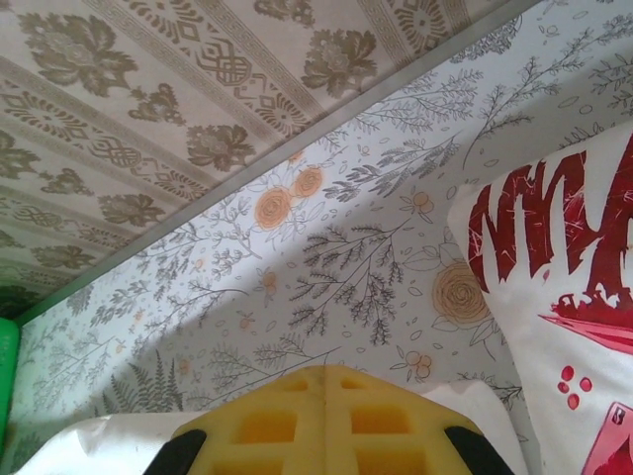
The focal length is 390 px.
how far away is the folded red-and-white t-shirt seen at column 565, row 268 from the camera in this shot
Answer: 15.3 cm
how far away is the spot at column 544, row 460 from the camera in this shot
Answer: 15.8 cm
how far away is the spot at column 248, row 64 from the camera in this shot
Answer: 30.6 cm
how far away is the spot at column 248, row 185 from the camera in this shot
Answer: 37.4 cm
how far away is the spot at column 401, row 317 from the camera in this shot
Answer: 25.4 cm
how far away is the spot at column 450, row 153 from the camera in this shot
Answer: 27.0 cm
